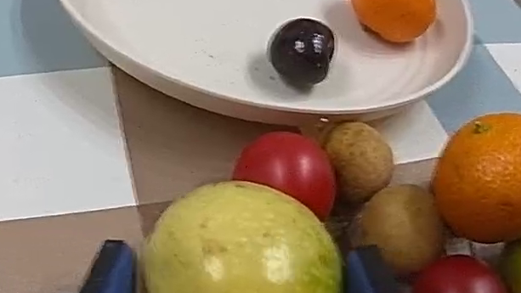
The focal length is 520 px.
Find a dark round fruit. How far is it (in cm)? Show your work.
Pixel: (302, 54)
Edge pixels: (289, 86), (311, 19)
Span in pixels = sqrt((311 - 289)**2 + (86 - 19)**2) = 71 px
True span ~ 3.3 cm
Depth = focal length * true span / span in pixels = 520 * 3.3 / 71 = 24.2 cm
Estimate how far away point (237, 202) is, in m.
0.12
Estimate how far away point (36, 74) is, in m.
0.23
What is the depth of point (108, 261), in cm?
10.3
